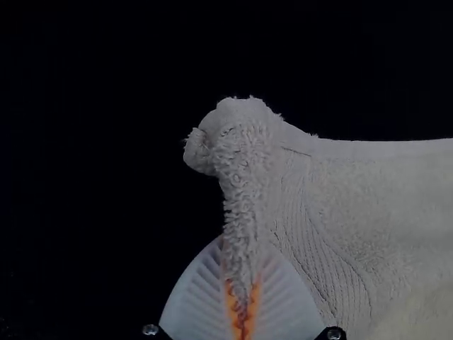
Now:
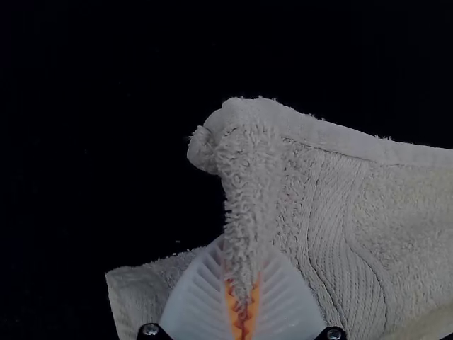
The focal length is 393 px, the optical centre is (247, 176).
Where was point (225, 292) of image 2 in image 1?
moved
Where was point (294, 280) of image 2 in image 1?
moved
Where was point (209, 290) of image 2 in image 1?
moved
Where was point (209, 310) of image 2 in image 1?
moved
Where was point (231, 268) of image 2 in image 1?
moved
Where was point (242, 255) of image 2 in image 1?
moved
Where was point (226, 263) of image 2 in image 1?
moved
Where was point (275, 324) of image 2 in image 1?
moved
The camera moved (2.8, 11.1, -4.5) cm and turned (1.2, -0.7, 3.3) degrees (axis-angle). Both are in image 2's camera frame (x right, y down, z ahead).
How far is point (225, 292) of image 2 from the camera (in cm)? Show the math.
In image 1: it moved, so can't triangulate
Depth: about 10.4 cm
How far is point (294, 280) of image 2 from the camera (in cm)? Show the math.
In image 1: it moved, so can't triangulate
Depth: about 10.7 cm
